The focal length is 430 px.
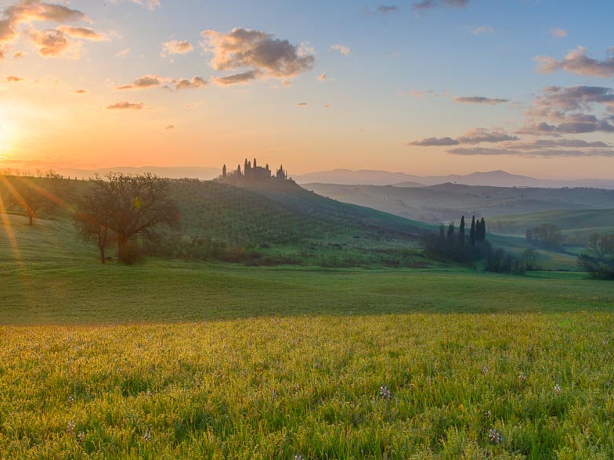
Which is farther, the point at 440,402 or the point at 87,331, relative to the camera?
the point at 87,331

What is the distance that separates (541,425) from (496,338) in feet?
16.3

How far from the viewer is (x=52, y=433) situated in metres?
4.55

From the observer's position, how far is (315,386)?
20.0ft

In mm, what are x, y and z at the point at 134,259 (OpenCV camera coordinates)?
(-24702, 4238, 59311)

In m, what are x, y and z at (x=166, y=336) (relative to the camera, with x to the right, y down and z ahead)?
(-3.95, 2.99, 11.71)

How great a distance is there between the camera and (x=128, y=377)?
6.75m

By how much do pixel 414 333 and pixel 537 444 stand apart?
6562 mm

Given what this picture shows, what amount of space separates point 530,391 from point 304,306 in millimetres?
29318

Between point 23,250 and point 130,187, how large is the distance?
1672 centimetres

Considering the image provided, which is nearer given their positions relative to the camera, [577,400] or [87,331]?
[577,400]

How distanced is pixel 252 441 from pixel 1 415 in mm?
3500

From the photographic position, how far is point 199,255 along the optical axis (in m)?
77.2

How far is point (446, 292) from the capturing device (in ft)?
160

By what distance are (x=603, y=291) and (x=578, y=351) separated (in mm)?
50280

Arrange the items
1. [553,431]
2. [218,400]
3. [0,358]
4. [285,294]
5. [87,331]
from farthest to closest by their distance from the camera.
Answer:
[285,294] > [87,331] > [0,358] > [218,400] > [553,431]

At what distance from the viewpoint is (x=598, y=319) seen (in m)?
13.2

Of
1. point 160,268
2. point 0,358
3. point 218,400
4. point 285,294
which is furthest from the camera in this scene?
point 160,268

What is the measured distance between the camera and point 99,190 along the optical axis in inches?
2384

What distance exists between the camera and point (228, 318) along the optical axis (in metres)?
27.6

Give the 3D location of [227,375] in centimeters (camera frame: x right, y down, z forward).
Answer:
(-130, 236, 687)

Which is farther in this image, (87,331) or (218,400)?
(87,331)

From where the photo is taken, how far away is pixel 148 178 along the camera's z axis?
60.6 meters
